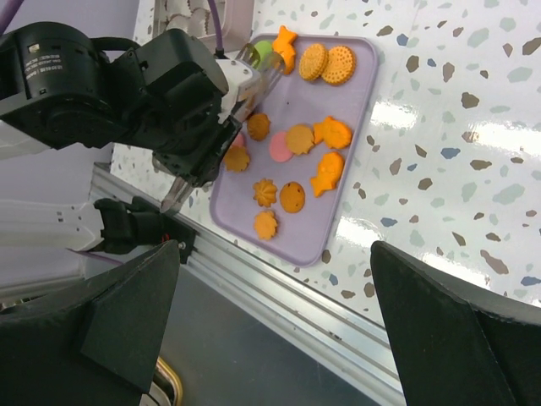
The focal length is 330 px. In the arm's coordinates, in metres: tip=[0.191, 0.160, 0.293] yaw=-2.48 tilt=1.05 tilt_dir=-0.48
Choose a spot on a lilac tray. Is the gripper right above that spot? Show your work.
Lilac tray: at (297, 101)
Spot straight below the gripper: (421, 230)
Gap right in the image: about -0.159 m
Gap up in the image: about 0.176 m
Image right, in the arm's axes = (cos(yaw), sin(yaw)) = (cos(-2.48), sin(-2.48)) = (-0.789, -0.614)
Image up, in the arm's axes = (-sin(yaw), cos(yaw)) = (0.614, -0.789)
Move = gap right * image right + gap up * image up = -0.159 * (-0.789, -0.614) + 0.176 * (0.614, -0.789) = (0.234, -0.041) m
New position = tip + move = (0.191, 0.160) + (0.234, -0.041) = (0.425, 0.119) m
Distance to move = sqrt(0.234^2 + (-0.041)^2) = 0.238 m
Lined up (within 0.02 m)? 0.238 >= 0.02, so no
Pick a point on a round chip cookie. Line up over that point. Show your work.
Round chip cookie: at (339, 71)
Spot straight below the gripper: (421, 230)
Gap right in the image: about -0.090 m
Gap up in the image: about 0.198 m
Image right, in the arm's axes = (cos(yaw), sin(yaw)) = (cos(-2.48), sin(-2.48)) = (-0.789, -0.614)
Image up, in the arm's axes = (-sin(yaw), cos(yaw)) = (0.614, -0.789)
Move = gap right * image right + gap up * image up = -0.090 * (-0.789, -0.614) + 0.198 * (0.614, -0.789) = (0.193, -0.101) m
New position = tip + move = (0.191, 0.160) + (0.193, -0.101) = (0.384, 0.059) m
Distance to move = sqrt(0.193^2 + (-0.101)^2) = 0.218 m
Already lined up (within 0.02 m)? 0.218 >= 0.02, so no
